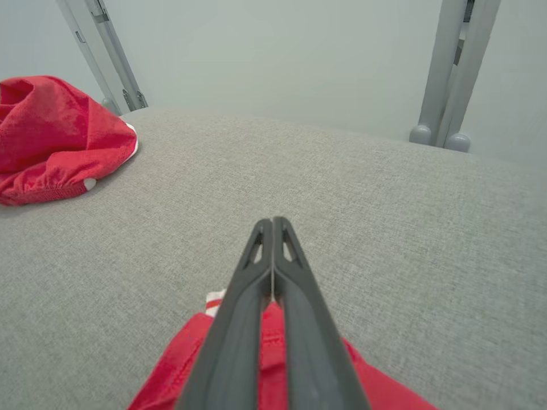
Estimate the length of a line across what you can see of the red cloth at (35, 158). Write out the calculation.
Actual size ≈ 15.6 cm
Edges: (2, 203), (84, 94)
Size in pixels = √((84 - 2)² + (203 - 94)²) = 136 px
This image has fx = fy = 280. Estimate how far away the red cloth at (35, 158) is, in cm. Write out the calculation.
Depth = focal length · actual size / size in pixels = 280 · 15.6 / 136 = 32.1 cm
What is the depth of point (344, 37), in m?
0.563
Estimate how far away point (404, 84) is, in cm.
55.2
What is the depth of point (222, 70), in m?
0.803
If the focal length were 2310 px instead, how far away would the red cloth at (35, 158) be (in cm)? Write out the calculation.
Depth = focal length · actual size / size in pixels = 2310 · 15.6 / 136 = 265.0 cm
